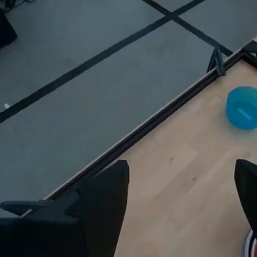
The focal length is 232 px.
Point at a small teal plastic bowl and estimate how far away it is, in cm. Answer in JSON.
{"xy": [248, 108], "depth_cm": 63.4}
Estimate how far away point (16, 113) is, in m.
1.42
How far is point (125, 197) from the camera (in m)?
0.10
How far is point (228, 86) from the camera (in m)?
0.68
